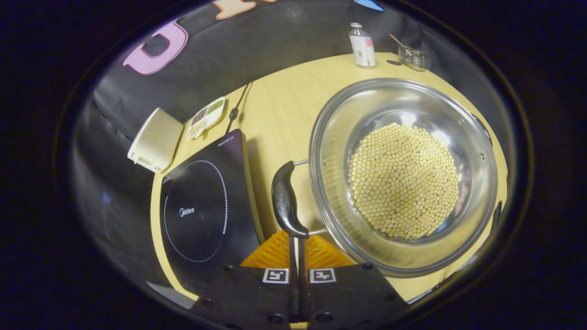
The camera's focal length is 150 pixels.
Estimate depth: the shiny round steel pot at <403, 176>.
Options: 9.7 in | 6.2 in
6.2 in
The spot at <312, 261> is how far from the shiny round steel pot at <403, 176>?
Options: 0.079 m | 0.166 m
0.166 m
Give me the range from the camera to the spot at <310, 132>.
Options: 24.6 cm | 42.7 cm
24.6 cm
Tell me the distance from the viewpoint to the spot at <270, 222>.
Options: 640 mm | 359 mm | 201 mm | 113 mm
201 mm
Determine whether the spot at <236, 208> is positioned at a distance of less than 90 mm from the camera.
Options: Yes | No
No
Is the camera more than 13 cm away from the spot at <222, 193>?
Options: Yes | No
Yes
